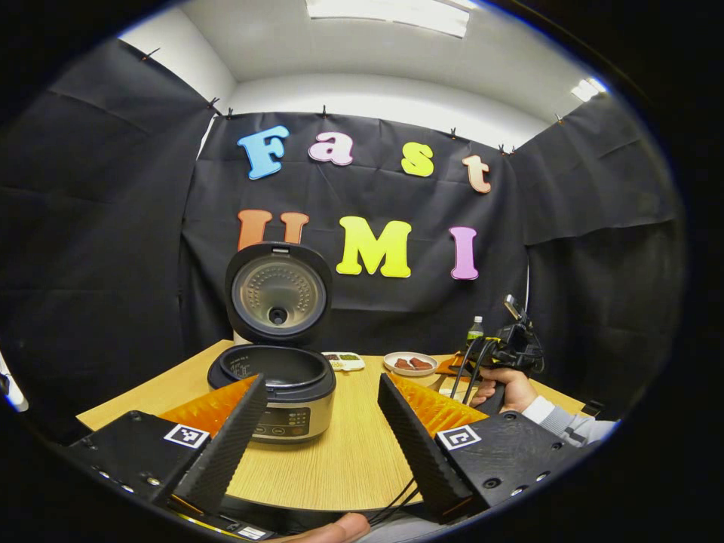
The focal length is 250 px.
depth from camera for the spot at pixel (224, 175)
Reply in plain English.
The estimated depth of the spot at pixel (224, 175) from the camera is 93.3 centimeters.

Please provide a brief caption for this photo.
Gripper view of an open rice cooker on a table

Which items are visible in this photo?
Visible items include an open rice cooker, a divided dish, a plate of food, a bottle with a green cap or contents, hand-held grippers, a wooden table, black curtains and colourful letters.

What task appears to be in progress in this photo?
Hand-held grippers appear to be in use at a table for a food-related task involving an open cooker.

